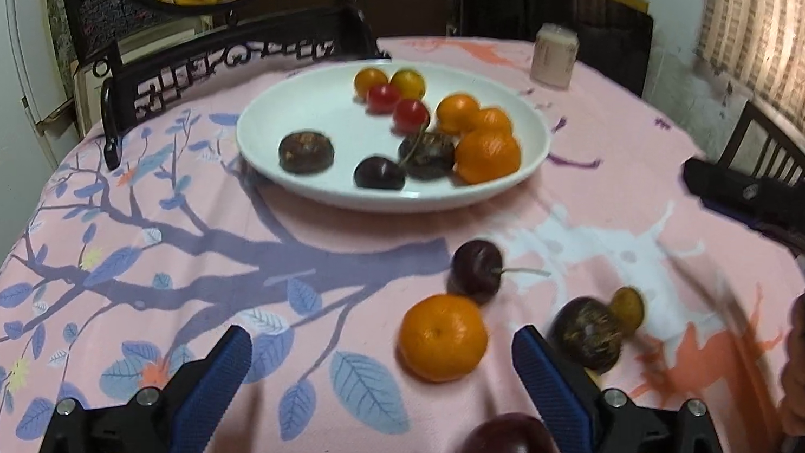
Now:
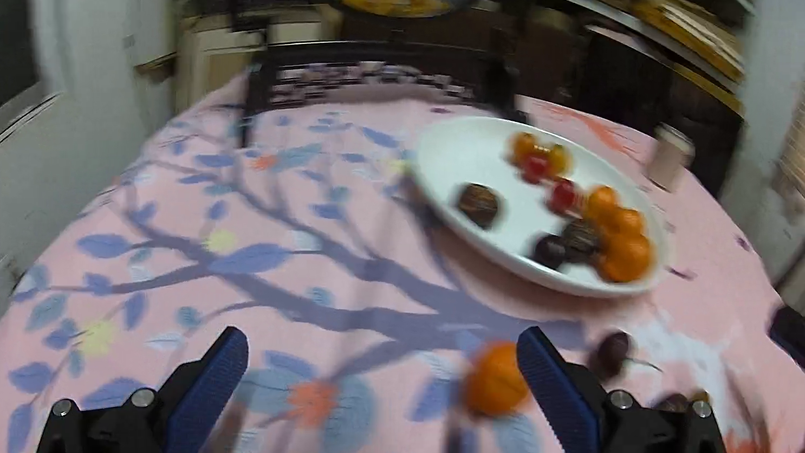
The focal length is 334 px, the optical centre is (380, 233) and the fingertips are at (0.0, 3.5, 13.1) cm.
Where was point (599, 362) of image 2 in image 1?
[461, 282]
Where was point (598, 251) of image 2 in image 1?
[448, 158]
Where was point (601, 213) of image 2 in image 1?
[457, 122]
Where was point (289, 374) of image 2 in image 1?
[137, 359]
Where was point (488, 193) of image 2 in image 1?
[310, 135]
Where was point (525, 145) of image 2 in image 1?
[367, 80]
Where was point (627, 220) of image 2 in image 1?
[486, 120]
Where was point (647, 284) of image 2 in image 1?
[510, 177]
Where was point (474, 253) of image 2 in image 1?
[301, 200]
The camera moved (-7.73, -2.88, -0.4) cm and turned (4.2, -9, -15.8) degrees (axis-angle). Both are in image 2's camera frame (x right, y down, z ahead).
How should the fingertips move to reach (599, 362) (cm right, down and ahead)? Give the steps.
Same point in image 1: (461, 282)
Lens distortion: too large to triangulate
Depth ≈ 15.5 cm
Right of the camera ≈ 12.9 cm
Down from the camera ≈ 7.6 cm
Offset = (right, down, depth) - fingertips = (12.9, 7.6, 15.5) - (0.0, 3.5, 13.1) = (12.9, 4.1, 2.4) cm
Is that point where the fingertips would close? no
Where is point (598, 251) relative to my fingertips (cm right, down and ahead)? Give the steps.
Same point in image 1: (448, 158)
Lens distortion: too large to triangulate
Depth ≈ 21.4 cm
Right of the camera ≈ 16.6 cm
Down from the camera ≈ 1.4 cm
Offset = (right, down, depth) - fingertips = (16.6, 1.4, 21.4) - (0.0, 3.5, 13.1) = (16.6, -2.1, 8.3) cm
Is that point where the fingertips would close? no
